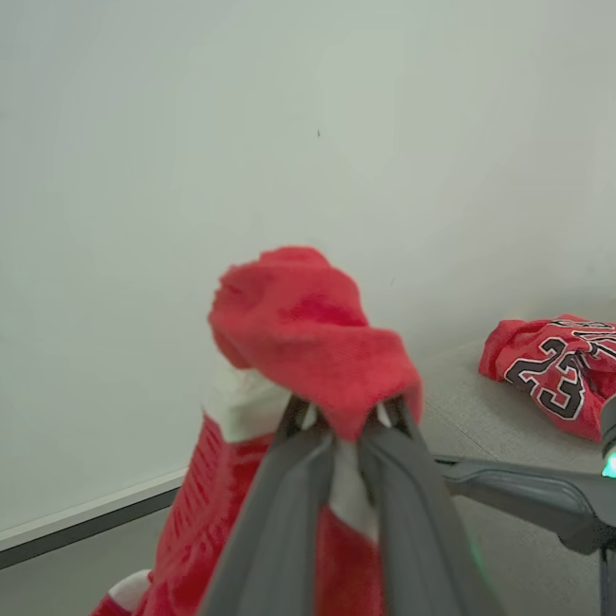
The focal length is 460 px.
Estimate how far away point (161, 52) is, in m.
0.495
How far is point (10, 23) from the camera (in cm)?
41.5
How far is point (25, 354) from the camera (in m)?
0.556
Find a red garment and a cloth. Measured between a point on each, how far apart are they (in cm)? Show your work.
Red garment: at (572, 359), depth ≈ 48.4 cm
Cloth: at (298, 342), depth ≈ 8.8 cm
Gap in the image plane ≈ 25.7 cm
Depth gap = 48.4 - 8.8 = 39.6 cm
Distance = √(gap in the image plane² + depth gap²) = √(25.7² + 39.6²) = 47.2 cm
